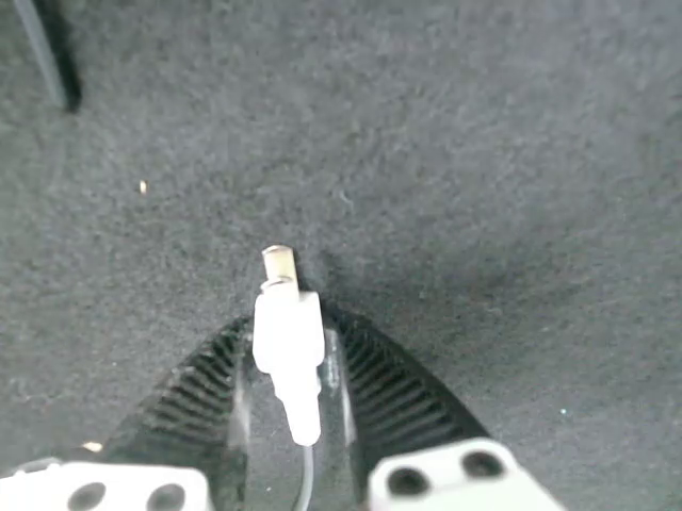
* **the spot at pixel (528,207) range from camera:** 12cm.
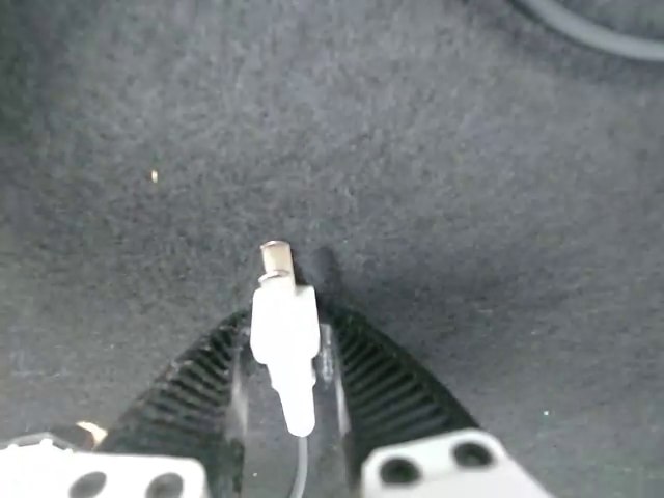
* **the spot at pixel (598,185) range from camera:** 12cm.
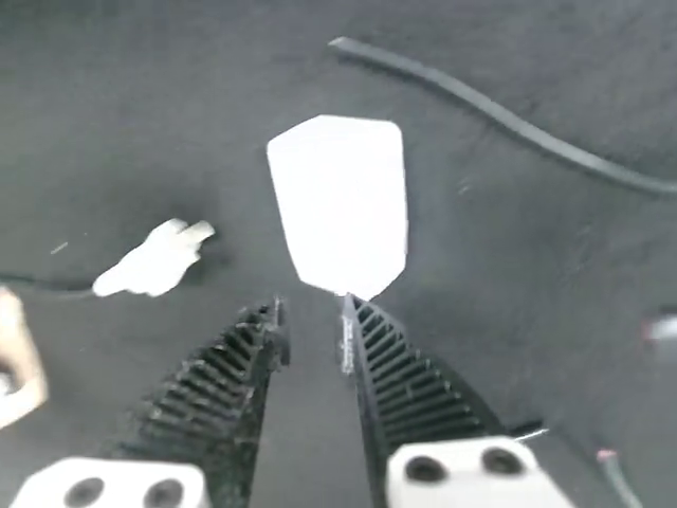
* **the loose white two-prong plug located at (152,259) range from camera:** 18cm.
